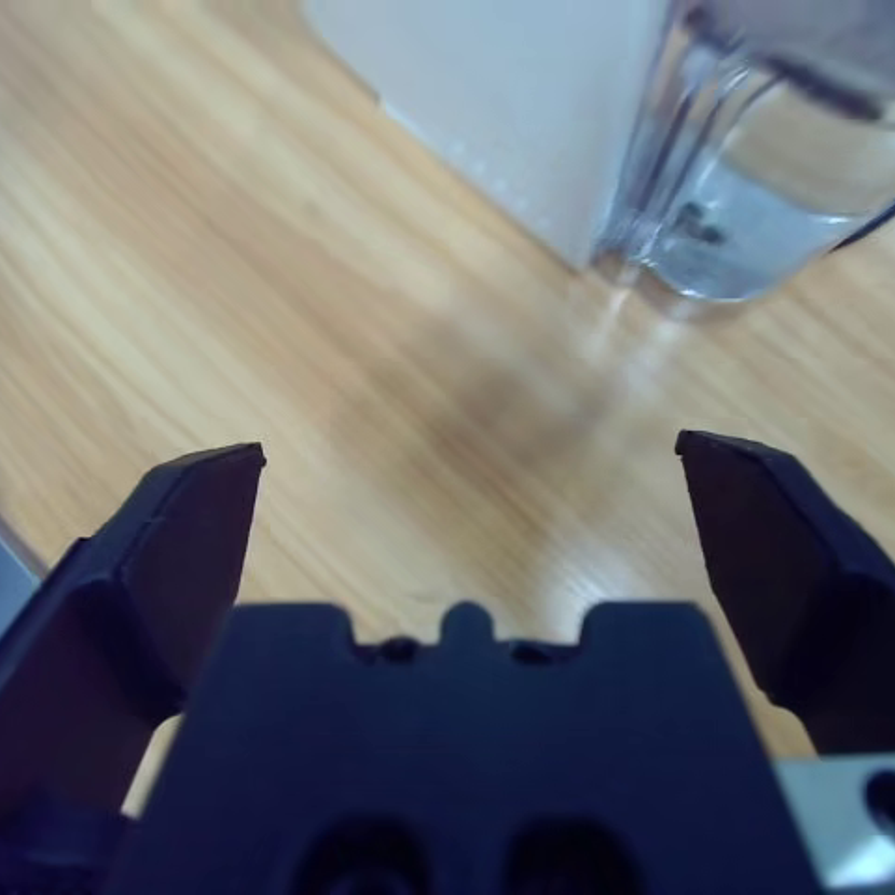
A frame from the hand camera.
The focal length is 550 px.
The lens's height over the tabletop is 9.6 in.
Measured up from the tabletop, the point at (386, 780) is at 7.9 in.
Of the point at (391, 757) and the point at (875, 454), the point at (391, 757) is higher.
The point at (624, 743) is 7.7 in above the tabletop.
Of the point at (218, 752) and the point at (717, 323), the point at (218, 752) is higher.
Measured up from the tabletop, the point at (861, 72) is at 5.6 in.
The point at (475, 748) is 7.8 in above the tabletop.
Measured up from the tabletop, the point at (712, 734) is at 7.7 in.
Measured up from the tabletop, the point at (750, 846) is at 7.9 in.
